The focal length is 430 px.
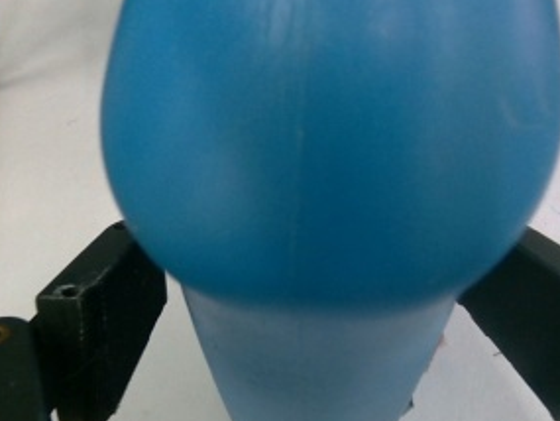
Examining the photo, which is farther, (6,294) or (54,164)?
(54,164)

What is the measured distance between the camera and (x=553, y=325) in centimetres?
7.1

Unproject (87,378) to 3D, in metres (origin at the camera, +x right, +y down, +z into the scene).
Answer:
(-0.031, 0.027, 0.067)

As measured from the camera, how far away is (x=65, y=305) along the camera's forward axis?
0.064 metres

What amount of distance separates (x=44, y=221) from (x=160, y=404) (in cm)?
13.0

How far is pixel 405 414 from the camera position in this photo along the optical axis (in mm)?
169

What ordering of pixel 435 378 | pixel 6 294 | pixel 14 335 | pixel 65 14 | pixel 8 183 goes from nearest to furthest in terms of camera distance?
pixel 14 335, pixel 435 378, pixel 6 294, pixel 8 183, pixel 65 14

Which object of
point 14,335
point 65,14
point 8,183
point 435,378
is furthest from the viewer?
point 65,14

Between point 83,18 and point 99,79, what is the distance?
106 millimetres

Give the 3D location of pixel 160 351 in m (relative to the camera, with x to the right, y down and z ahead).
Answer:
(-0.054, 0.063, 0.190)

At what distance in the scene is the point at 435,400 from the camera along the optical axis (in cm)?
17.1

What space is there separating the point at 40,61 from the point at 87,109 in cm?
8.9

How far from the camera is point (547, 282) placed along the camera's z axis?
7.2cm

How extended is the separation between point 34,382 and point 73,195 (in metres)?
0.220

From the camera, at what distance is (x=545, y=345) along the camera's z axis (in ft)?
0.238

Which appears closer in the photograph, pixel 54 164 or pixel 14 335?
pixel 14 335

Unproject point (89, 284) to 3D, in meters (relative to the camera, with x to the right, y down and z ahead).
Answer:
(-0.030, 0.012, 0.067)

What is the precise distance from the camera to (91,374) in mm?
68

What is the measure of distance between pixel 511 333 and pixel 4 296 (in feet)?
0.737

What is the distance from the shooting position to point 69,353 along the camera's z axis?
0.066m

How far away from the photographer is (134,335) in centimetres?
8.2

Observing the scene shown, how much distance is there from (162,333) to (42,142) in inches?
6.71
